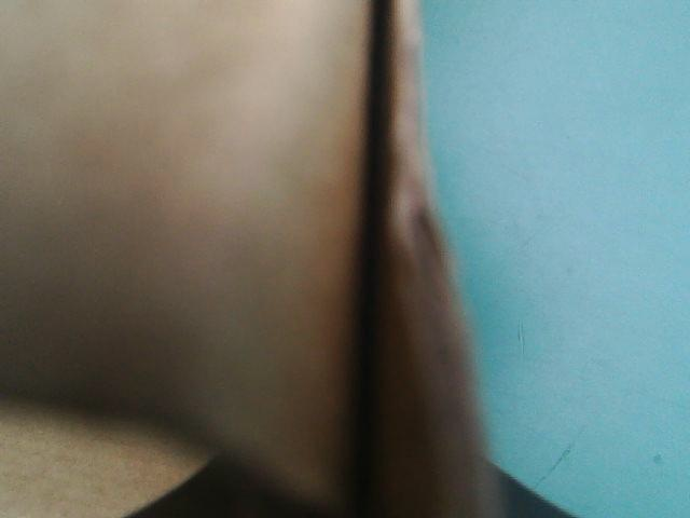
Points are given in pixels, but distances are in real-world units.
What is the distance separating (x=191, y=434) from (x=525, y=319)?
16.4cm

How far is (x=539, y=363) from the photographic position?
25.0 centimetres

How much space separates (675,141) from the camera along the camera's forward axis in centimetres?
24.1

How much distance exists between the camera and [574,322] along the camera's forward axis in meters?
0.247

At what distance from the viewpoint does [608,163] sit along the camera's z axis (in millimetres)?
247

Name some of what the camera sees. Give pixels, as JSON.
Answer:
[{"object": "brown board", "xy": [183, 216]}]

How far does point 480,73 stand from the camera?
261 mm

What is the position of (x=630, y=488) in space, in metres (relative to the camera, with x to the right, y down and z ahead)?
(0.129, 0.114, 0.241)

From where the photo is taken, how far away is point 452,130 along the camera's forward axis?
0.262 meters

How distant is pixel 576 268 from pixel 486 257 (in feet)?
0.131

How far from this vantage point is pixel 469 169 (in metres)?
0.259

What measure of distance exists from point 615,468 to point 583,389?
0.037 metres

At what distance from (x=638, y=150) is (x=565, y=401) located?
120mm

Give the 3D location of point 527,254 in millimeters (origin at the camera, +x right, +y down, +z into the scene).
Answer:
(87, 10, 252)

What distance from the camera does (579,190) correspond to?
0.249 metres
